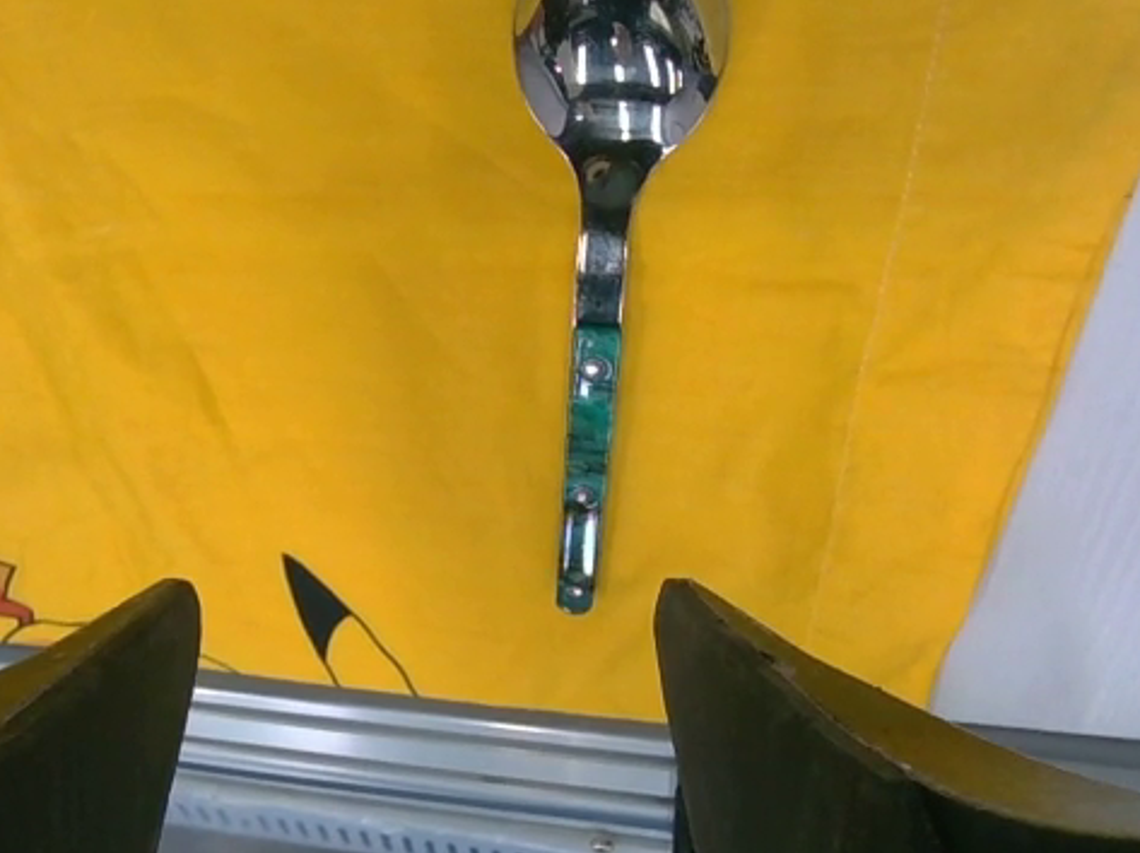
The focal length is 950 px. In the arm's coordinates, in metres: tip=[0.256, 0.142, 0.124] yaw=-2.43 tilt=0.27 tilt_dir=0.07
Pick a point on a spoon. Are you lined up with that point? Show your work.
Spoon: at (623, 1)
Going straight down, the gripper lands at: (528, 256)
Gap right in the picture ~ 0.016 m
Gap up in the picture ~ 0.066 m
Picture right, in the arm's axes = (cos(yaw), sin(yaw)) = (cos(-2.43), sin(-2.43)) = (-0.757, -0.653)
Picture up, in the arm's axes = (-sin(yaw), cos(yaw)) = (0.653, -0.757)
Move = gap right * picture right + gap up * picture up = 0.016 * (-0.757, -0.653) + 0.066 * (0.653, -0.757) = (0.031, -0.060) m
Goal = tip + move = (0.256, 0.142) + (0.031, -0.060) = (0.287, 0.082) m
Length of the move = sqrt(0.031**2 + (-0.060)**2) = 0.068 m
Lined up (within 0.02 m)? 0.068 >= 0.02, so no
